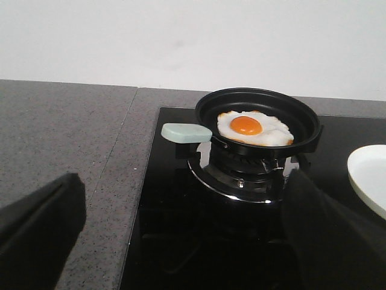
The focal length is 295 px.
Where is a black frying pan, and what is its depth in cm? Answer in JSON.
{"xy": [277, 104], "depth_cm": 46.2}
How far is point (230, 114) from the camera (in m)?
0.431
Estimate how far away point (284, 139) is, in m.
0.376
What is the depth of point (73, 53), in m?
0.638
